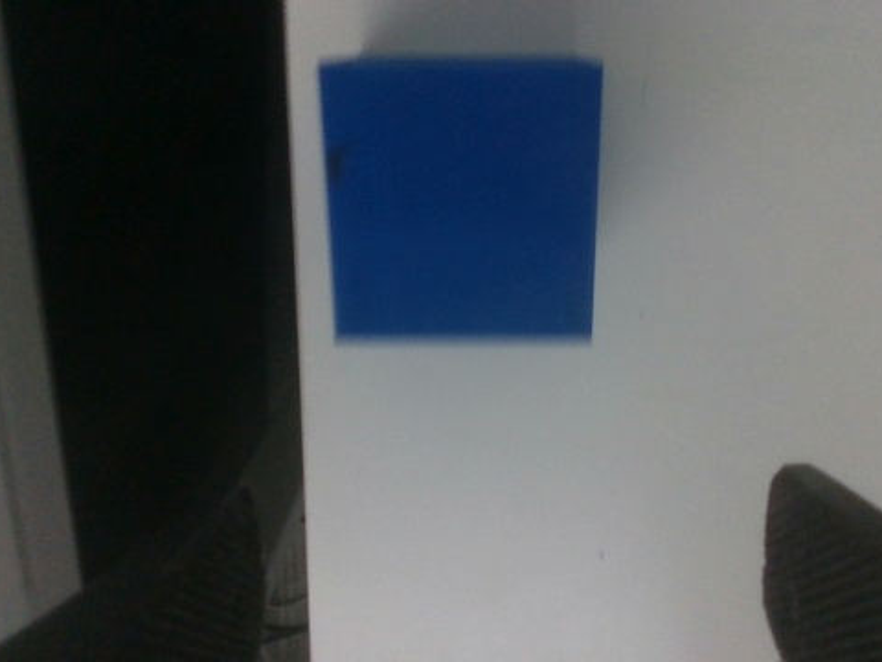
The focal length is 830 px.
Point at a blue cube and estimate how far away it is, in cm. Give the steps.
Location: (462, 136)
Edge pixels: (461, 59), (461, 335)
Size in the image = 335 − 59 = 276 px
Actual size ≈ 4.9 cm
Distance from the camera = focal length × actual size / size in the image = 830 × 4.9 / 276 = 14.7 cm
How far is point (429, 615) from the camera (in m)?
0.248
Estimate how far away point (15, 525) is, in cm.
24.3
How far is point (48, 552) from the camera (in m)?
0.246
